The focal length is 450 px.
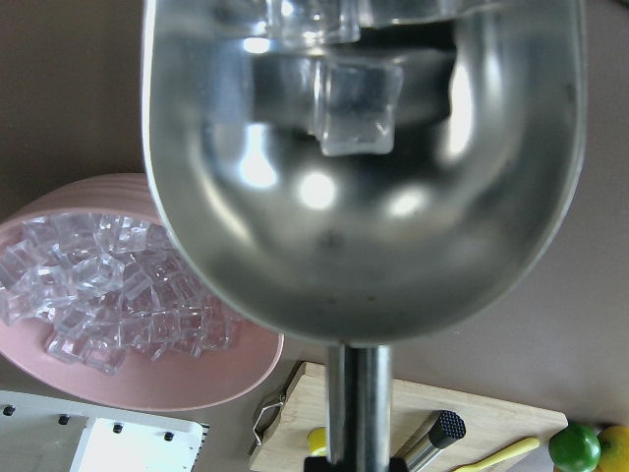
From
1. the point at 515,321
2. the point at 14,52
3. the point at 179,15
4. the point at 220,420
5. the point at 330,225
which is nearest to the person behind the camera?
the point at 179,15

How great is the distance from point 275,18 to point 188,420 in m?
0.542

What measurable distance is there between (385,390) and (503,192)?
2.25 inches

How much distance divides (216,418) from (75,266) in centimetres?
32.8

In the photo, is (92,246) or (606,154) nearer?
(92,246)

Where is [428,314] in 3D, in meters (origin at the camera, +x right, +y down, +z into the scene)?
(0.028, 0.020, 0.113)

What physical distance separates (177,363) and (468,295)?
0.314 m

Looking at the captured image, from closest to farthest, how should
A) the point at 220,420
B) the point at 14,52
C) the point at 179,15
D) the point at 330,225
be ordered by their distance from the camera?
the point at 179,15 → the point at 330,225 → the point at 14,52 → the point at 220,420

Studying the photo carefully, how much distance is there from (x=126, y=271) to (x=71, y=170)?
87 millimetres

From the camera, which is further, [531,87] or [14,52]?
[14,52]

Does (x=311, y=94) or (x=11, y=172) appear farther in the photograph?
(x=11, y=172)

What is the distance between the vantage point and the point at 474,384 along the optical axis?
1.646 feet

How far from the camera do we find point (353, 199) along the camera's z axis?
123 mm

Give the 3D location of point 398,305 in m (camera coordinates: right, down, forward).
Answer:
(0.021, 0.018, 0.113)

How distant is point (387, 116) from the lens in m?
0.124

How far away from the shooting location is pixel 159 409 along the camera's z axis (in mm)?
353

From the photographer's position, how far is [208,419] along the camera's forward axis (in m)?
0.554

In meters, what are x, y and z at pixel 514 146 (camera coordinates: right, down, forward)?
(0.050, -0.022, 0.115)

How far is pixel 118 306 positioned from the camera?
334 mm

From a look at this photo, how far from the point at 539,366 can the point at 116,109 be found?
1.521ft

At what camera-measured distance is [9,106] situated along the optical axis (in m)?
0.297

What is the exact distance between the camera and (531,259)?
0.119 m

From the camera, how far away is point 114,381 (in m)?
0.359
